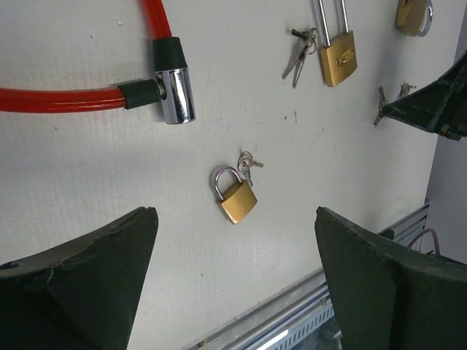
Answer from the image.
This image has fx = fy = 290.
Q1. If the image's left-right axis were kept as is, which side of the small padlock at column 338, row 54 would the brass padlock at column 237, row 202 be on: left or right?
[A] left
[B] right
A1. [A]

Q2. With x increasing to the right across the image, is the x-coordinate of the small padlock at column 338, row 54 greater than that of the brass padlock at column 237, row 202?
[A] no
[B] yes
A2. [B]

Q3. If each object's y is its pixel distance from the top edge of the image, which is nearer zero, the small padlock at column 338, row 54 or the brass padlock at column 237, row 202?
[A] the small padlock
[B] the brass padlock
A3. [A]

